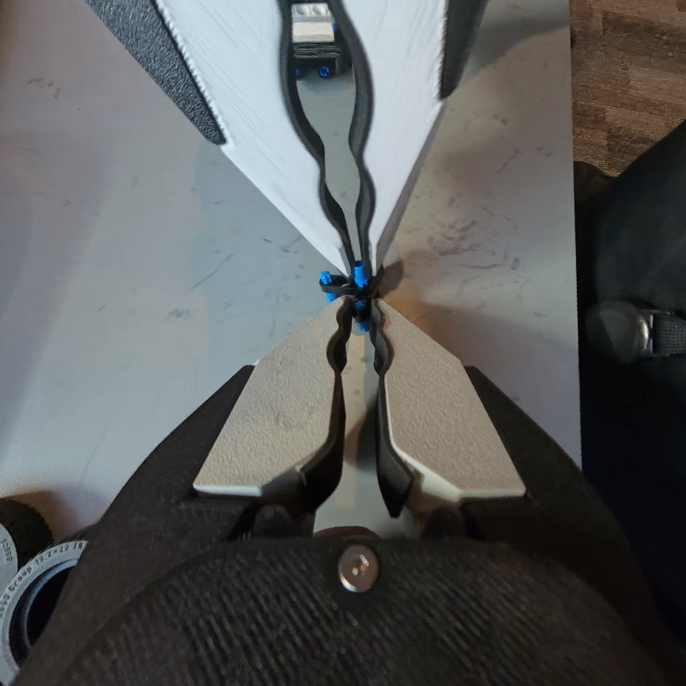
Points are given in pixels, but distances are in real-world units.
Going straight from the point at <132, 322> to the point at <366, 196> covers 114 millimeters.
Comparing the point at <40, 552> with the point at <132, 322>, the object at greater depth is the point at <132, 322>.
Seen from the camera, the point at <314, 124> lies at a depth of 175 millimeters.
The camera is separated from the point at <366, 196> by 107 millimeters.
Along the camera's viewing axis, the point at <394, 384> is 89 millimeters out.
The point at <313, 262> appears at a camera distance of 159 millimeters.
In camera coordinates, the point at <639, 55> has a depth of 1070 millimeters.
